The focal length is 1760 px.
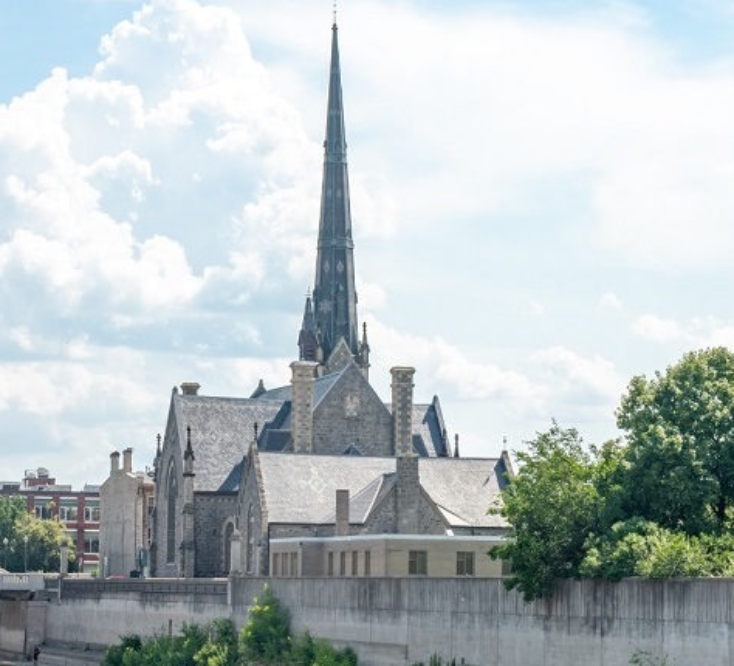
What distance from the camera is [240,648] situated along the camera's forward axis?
71957 mm

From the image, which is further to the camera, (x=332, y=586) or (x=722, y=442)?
(x=332, y=586)

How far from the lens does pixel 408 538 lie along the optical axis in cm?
7823

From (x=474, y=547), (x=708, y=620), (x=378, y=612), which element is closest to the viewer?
(x=708, y=620)

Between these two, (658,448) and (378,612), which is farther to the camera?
(378,612)

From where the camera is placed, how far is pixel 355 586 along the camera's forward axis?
219ft

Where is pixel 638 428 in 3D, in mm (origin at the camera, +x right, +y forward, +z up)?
(8603, 55849, -3016)

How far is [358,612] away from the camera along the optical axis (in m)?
65.9

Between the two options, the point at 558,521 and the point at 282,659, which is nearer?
the point at 558,521

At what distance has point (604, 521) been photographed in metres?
54.3

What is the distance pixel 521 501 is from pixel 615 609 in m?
4.95

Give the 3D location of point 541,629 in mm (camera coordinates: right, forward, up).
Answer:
(5463, 55160, -9299)

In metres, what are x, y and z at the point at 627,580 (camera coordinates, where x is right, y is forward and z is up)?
(7.63, 51.50, -7.22)

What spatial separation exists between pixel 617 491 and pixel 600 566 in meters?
2.89

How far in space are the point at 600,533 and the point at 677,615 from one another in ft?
19.0

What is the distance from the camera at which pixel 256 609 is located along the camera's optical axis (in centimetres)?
7224

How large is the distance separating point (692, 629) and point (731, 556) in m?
2.50

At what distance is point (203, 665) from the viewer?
7299 centimetres

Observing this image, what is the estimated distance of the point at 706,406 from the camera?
54444 mm

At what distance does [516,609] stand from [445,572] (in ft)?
72.3

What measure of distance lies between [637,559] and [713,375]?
7.58 meters

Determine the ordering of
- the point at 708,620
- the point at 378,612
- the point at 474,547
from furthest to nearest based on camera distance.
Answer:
the point at 474,547 > the point at 378,612 > the point at 708,620

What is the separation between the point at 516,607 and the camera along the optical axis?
56.5m
